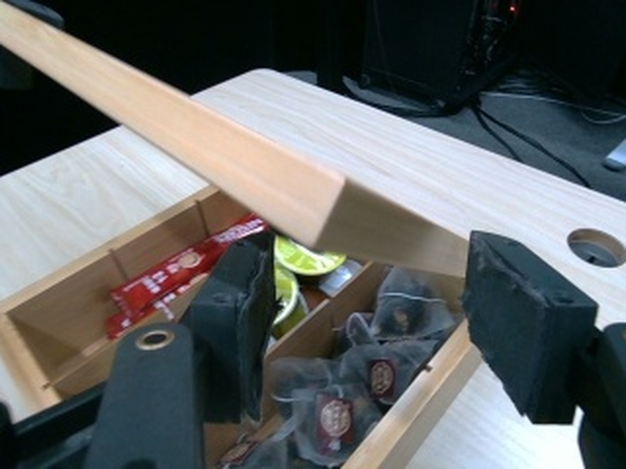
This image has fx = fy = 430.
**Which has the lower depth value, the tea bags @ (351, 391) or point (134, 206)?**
The tea bags @ (351, 391).

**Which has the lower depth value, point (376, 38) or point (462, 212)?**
Point (462, 212).

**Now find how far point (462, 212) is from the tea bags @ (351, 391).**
25 centimeters.

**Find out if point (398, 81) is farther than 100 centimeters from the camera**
Yes.

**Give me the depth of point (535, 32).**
179 centimeters.

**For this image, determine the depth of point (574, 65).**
162 centimeters.

